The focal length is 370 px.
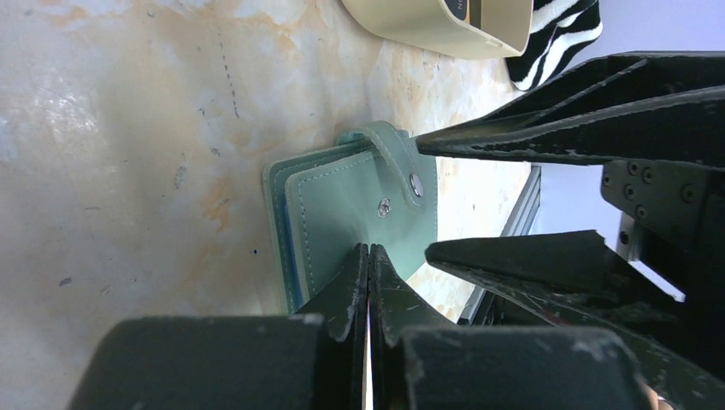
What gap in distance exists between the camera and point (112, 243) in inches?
3.42

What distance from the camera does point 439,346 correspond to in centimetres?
3.1

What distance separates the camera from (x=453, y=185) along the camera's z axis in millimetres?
283

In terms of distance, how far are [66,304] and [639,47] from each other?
2.130ft

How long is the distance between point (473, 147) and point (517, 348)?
0.345ft

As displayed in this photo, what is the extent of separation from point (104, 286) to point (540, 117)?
13.9 centimetres

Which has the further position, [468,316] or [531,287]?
[468,316]

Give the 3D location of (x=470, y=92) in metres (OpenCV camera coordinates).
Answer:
(0.083, -0.091, 0.298)

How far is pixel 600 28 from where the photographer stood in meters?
0.40

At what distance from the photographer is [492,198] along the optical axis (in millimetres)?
391

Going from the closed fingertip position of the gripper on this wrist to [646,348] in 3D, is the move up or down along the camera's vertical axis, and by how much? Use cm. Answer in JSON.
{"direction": "down", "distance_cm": 2.5}

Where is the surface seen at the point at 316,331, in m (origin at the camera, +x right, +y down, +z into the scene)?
(-0.005, 0.012, 0.034)

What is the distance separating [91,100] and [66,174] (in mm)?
17

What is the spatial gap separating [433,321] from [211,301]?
0.229 feet

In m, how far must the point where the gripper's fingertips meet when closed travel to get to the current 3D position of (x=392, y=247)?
0.03

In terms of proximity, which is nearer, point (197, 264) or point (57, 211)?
point (57, 211)

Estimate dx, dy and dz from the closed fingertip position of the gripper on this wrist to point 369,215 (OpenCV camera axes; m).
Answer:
(0.000, -0.015, 0.003)

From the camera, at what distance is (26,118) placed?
0.07 meters

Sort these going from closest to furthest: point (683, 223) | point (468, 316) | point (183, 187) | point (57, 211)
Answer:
point (57, 211)
point (183, 187)
point (683, 223)
point (468, 316)

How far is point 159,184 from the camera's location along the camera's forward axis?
3.73 inches

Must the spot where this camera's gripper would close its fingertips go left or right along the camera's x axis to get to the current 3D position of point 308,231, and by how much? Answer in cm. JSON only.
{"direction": "left", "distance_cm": 2.0}

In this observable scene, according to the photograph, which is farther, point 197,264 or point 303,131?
point 303,131

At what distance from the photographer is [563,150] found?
4.36 inches

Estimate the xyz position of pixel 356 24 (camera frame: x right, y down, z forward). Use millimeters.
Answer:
(-5, -78, 159)

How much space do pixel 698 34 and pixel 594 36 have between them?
183 millimetres

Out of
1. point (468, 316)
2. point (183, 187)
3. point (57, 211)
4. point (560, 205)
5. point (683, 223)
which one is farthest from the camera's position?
point (560, 205)

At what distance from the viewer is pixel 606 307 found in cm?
12.3
